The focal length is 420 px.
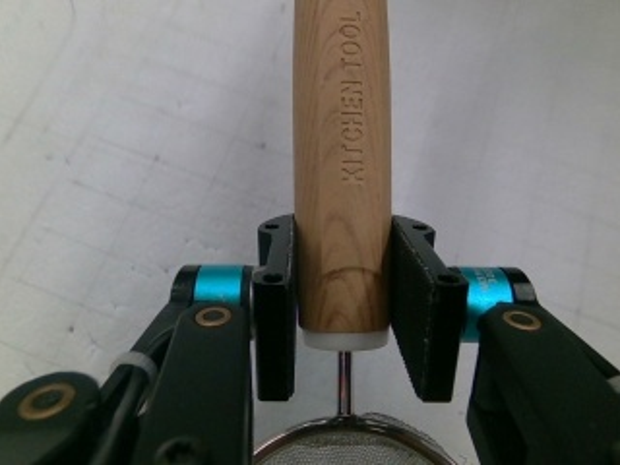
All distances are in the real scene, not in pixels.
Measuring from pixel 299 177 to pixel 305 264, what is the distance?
2.1 centimetres

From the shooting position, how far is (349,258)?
9.6 cm

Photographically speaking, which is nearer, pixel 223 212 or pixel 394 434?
pixel 394 434

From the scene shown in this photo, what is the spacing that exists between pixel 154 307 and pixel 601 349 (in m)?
0.160

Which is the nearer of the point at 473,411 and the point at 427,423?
the point at 473,411

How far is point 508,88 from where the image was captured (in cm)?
18.6

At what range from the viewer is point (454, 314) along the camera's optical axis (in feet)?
0.250

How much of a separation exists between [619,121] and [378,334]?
16.7 centimetres

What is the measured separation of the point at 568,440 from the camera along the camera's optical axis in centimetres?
4.9

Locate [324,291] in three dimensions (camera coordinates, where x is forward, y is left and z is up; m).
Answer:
(0.096, -0.003, -0.013)

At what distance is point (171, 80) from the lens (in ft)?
0.561

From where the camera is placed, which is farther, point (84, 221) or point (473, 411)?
point (84, 221)

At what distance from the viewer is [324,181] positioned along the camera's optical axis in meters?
0.097

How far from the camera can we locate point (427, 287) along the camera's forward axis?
78 millimetres

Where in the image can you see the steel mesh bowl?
(341, 446)

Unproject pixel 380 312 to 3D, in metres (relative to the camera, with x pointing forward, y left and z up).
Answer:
(0.097, -0.016, -0.019)

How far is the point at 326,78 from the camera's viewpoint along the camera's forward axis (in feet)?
0.317

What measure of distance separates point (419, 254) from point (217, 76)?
0.128 m
